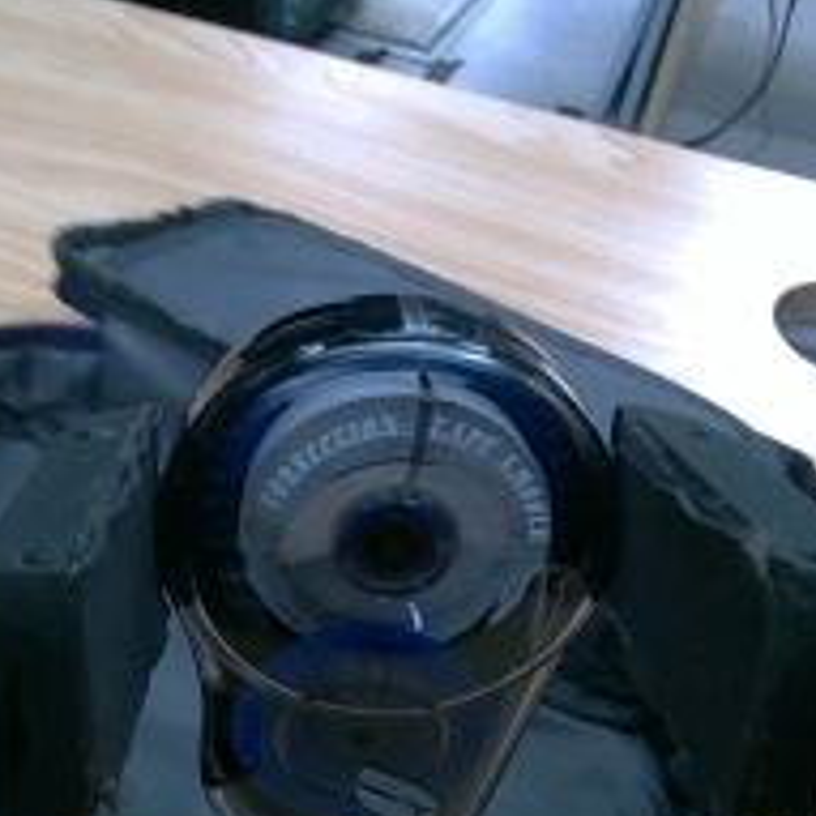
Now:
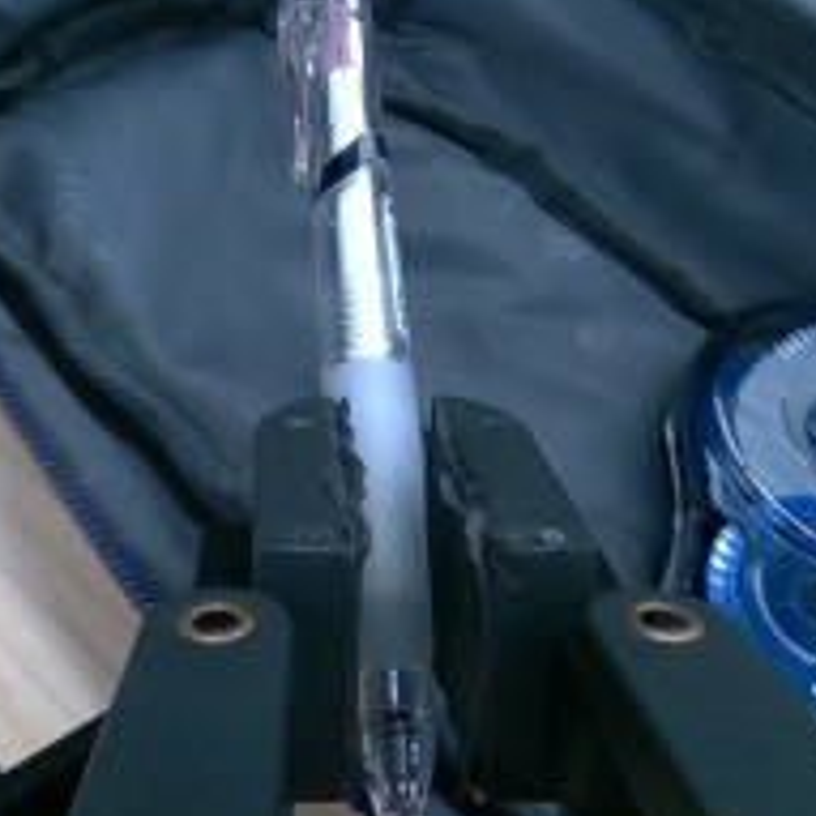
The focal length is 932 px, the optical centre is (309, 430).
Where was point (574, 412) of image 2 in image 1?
hidden
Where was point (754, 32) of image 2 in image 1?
hidden
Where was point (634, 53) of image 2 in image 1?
hidden
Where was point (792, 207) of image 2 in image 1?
hidden
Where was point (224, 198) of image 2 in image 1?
out of view
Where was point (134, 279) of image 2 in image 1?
out of view
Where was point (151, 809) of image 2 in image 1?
on the gripper
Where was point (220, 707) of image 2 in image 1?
on the gripper
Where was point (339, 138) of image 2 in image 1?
hidden
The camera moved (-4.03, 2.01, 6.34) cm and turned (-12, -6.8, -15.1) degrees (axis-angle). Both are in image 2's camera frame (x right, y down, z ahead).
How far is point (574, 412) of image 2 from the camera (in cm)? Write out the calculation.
Same point in image 1: hidden, so can't triangulate
Depth by eye ≈ 15.7 cm
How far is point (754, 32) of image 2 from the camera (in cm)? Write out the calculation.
Same point in image 1: hidden, so can't triangulate
Depth by eye ≈ 14.5 cm
